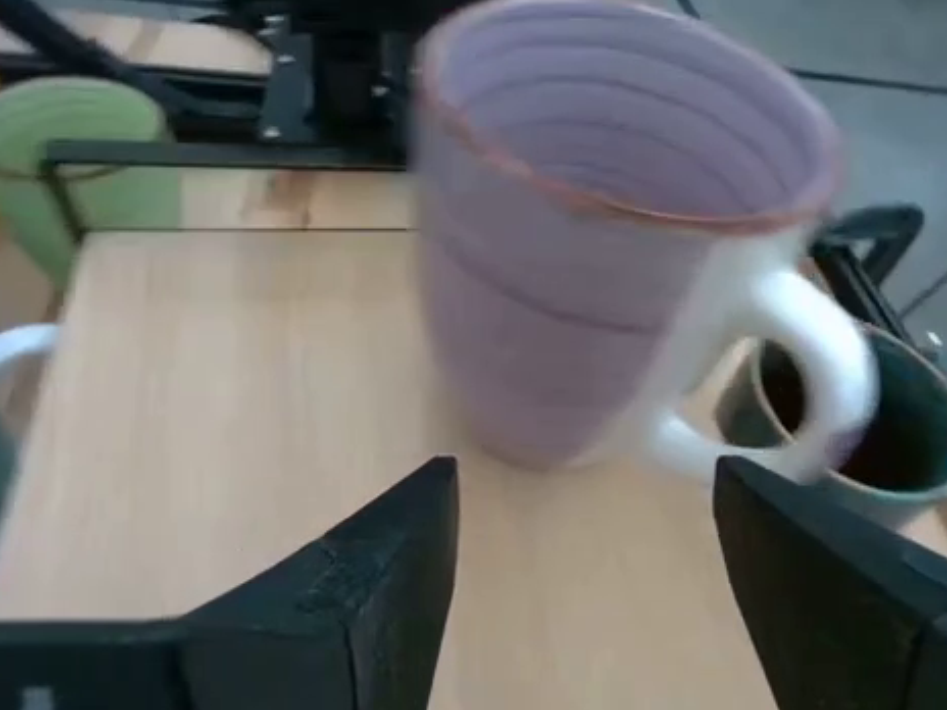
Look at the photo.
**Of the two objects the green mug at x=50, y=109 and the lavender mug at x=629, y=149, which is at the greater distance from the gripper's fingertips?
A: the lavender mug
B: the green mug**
B

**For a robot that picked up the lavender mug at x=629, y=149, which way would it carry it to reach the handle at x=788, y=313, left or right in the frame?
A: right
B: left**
A

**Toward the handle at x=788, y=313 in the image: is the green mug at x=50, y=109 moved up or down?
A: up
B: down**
B

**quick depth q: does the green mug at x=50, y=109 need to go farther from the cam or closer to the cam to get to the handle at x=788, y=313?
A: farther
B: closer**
B

